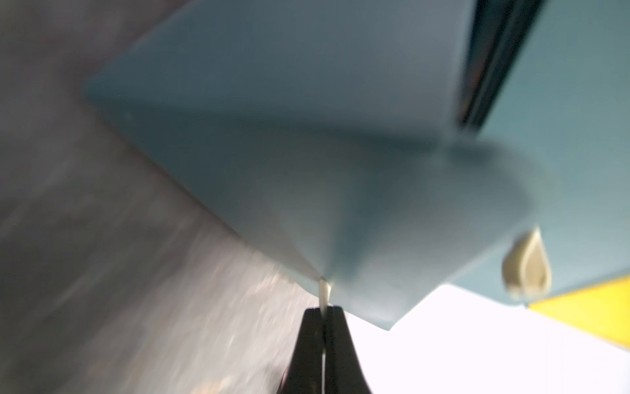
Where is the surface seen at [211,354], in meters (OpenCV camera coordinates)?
(-0.051, 0.072, 0.105)

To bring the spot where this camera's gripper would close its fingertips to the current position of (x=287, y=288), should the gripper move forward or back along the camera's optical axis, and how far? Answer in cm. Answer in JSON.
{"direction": "forward", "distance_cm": 7.6}

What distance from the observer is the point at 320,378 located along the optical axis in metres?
0.061

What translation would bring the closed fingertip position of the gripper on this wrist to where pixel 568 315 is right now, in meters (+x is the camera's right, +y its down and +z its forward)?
(0.152, 0.018, 0.039)

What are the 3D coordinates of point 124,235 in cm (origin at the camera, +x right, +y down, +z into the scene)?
(-5.3, 1.1, 6.0)

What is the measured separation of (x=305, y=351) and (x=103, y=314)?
5.7 centimetres

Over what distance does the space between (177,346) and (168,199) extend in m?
0.057

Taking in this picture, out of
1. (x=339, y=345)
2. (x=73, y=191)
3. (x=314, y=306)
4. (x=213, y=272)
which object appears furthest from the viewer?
(x=314, y=306)

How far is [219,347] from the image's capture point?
110 mm

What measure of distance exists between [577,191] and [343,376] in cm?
8.8

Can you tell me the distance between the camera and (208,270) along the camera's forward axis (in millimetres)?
91

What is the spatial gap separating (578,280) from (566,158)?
88 mm

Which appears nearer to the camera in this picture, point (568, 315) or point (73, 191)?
point (73, 191)

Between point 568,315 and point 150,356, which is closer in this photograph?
point 150,356

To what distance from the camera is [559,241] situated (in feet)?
0.293

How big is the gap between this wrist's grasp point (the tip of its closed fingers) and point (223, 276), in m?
0.046

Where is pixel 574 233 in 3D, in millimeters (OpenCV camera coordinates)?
(98, 14, 84)

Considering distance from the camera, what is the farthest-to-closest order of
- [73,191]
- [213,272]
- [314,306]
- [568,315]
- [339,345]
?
[314,306] > [568,315] > [213,272] > [339,345] > [73,191]

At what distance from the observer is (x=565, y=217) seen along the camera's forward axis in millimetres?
79

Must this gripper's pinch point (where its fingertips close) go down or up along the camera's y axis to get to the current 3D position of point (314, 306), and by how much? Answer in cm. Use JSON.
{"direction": "down", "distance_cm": 6.5}

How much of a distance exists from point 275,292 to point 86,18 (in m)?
0.145

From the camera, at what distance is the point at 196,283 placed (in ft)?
0.286

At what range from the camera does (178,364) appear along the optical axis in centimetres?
8.8

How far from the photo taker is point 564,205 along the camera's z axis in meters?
0.074

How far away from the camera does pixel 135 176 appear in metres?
0.059

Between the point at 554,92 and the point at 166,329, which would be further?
the point at 166,329

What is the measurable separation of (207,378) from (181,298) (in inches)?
2.14
